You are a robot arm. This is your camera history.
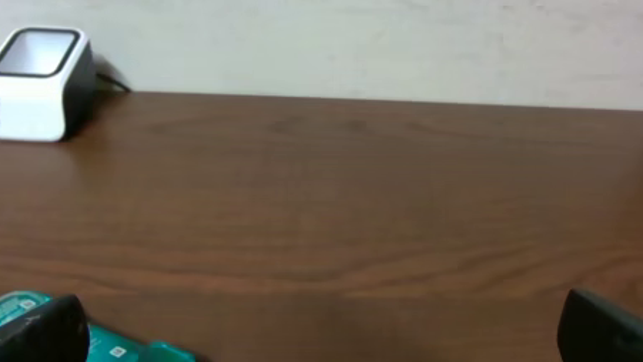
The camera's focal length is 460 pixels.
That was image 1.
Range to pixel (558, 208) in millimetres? 420 mm
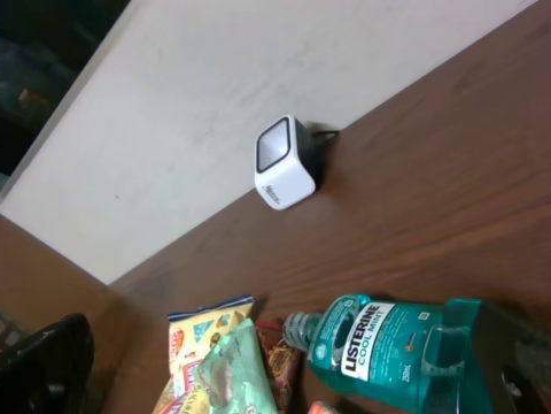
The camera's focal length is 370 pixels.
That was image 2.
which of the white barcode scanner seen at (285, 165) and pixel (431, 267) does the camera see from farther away The white barcode scanner seen at (285, 165)
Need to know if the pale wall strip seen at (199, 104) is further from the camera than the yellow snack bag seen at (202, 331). Yes
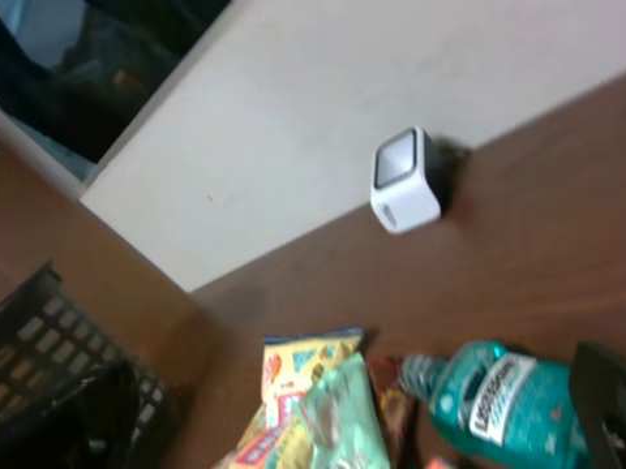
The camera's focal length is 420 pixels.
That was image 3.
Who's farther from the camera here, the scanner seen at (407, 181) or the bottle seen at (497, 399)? The scanner
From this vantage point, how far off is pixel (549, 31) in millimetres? 470 mm
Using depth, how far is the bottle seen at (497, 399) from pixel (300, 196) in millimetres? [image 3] 571 mm
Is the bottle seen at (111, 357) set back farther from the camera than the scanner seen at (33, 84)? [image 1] No
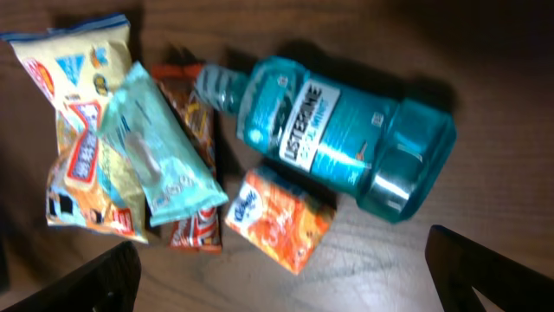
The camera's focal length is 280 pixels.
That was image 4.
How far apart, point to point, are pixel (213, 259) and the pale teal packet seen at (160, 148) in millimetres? 127 mm
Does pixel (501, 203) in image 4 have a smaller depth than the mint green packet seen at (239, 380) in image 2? Yes
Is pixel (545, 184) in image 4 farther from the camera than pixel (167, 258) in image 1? No
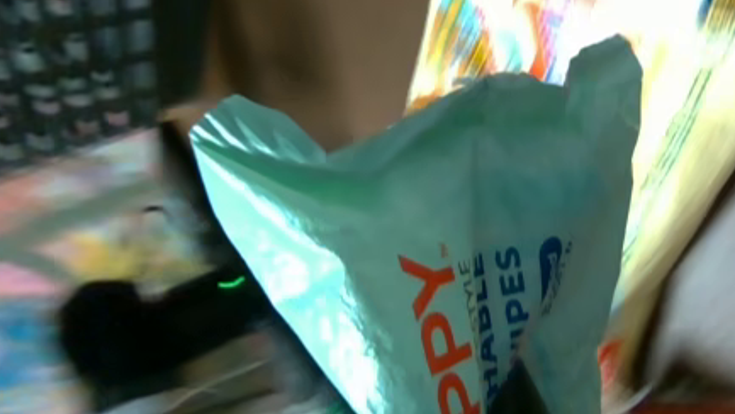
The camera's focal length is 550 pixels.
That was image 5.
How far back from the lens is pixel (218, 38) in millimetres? 428 mm
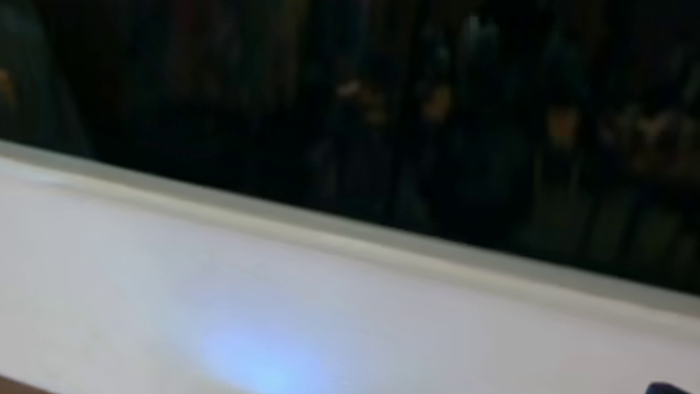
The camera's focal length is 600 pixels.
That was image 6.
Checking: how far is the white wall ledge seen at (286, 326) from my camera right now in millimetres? 741 mm
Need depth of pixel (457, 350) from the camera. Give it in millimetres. 692 mm
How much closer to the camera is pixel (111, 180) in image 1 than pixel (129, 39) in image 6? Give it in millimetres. 325 mm
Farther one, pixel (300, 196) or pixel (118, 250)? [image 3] Pixel (118, 250)
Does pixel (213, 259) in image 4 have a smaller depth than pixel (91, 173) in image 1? Yes
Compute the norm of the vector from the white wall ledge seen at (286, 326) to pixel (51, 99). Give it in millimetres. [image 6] 445 mm
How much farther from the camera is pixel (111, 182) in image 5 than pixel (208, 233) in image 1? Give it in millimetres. 755 mm
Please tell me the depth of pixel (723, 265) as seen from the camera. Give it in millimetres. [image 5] 167 mm
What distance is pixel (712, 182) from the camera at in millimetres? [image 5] 143 mm
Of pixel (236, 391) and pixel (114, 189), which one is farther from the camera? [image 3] Pixel (114, 189)
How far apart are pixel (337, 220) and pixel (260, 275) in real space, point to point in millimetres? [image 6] 115 mm
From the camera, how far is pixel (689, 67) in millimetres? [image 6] 598 mm
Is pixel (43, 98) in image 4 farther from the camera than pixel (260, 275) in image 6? No
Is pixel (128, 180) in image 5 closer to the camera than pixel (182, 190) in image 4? No
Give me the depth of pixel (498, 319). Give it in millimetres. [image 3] 337 mm
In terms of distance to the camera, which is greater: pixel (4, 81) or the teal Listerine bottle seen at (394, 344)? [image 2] Pixel (4, 81)
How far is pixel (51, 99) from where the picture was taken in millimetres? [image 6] 804 mm
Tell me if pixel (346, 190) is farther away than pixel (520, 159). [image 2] Yes
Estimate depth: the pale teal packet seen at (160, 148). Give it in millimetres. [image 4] 216 mm
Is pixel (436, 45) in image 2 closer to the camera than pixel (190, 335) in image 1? No
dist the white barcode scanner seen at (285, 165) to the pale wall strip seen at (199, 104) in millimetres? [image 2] 224 mm
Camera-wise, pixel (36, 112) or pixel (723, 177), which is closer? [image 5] Pixel (723, 177)
